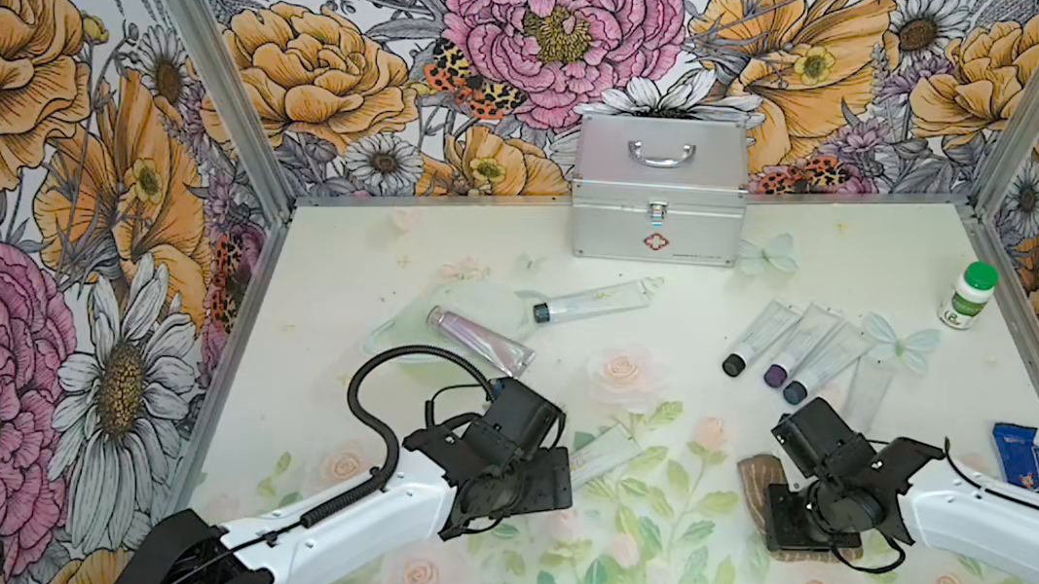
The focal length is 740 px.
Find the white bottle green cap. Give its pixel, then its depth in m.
(973, 292), 1.017 m
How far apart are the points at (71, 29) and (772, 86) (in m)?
0.88
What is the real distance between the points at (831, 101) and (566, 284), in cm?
48.6
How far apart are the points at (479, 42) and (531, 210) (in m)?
0.31
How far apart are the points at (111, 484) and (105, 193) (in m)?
0.33
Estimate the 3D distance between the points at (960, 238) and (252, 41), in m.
1.12
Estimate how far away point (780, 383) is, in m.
1.00
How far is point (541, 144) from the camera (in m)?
1.19
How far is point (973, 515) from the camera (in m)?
0.56
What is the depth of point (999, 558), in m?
0.55
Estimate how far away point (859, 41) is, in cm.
104.9
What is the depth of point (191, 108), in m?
1.02
